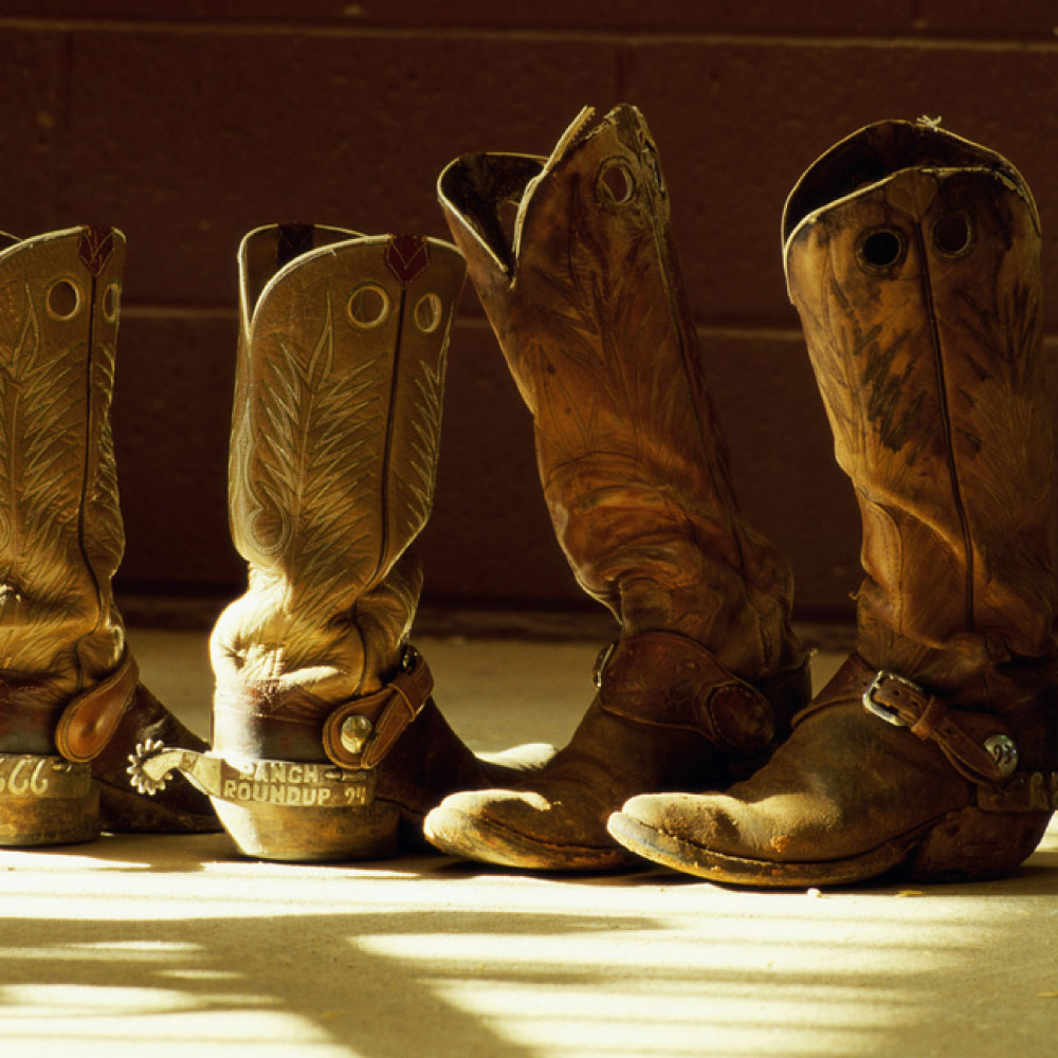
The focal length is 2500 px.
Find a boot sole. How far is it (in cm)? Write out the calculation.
Pixel: (901, 856)
Opposite edges: (625, 846), (1038, 843)
Span in the image = √((1038 − 625)² + (846 − 843)²) = 413 px
Physical span ≈ 21.5 cm
Distance = focal length × physical span ÷ span in the image = 2500 × 21.5 ÷ 413 = 130.1 cm
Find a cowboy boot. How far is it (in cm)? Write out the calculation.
Pixel: (621, 492)
Opposite edges: (579, 116), (626, 857)
Span in the image = √((626 − 579)² + (857 − 116)²) = 742 px
Physical span ≈ 41.8 cm
Distance = focal length × physical span ÷ span in the image = 2500 × 41.8 ÷ 742 = 140.8 cm
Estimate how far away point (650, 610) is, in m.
1.419
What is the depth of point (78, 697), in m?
1.385
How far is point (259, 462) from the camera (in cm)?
137.1
